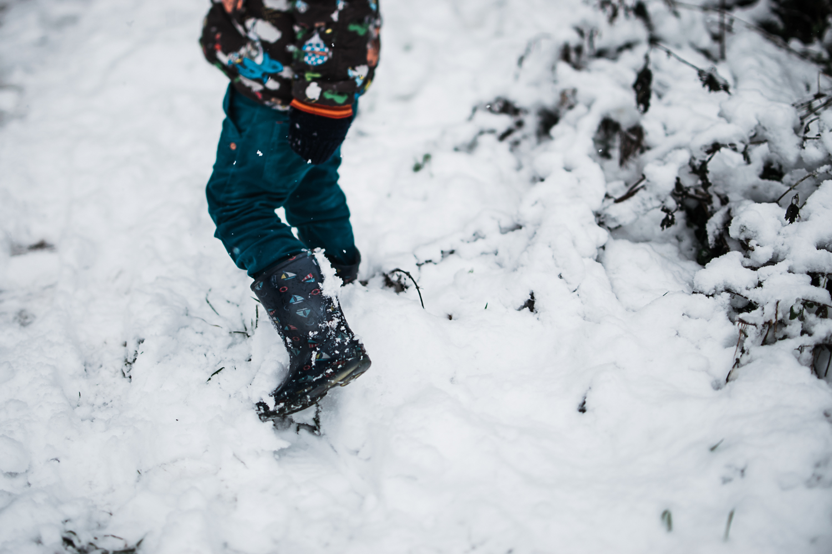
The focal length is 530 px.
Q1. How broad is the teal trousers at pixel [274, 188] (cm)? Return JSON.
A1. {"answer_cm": 21.0}

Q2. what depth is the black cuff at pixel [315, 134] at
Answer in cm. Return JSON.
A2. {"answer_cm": 67.7}

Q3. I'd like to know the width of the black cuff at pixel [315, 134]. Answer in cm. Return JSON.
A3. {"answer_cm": 7.2}

